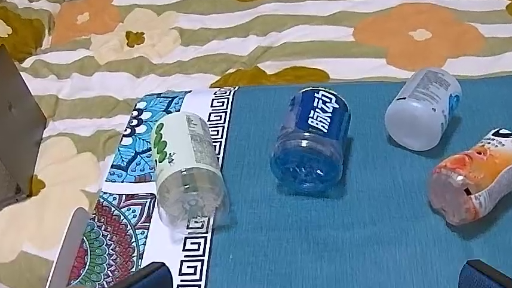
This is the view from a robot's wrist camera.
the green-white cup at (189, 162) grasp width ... 59 millimetres
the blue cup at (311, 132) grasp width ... 62 millimetres
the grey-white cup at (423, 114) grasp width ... 57 millimetres
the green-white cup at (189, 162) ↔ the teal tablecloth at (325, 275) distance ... 150 millimetres
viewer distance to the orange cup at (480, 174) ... 350 millimetres
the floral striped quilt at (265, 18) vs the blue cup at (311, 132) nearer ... The blue cup
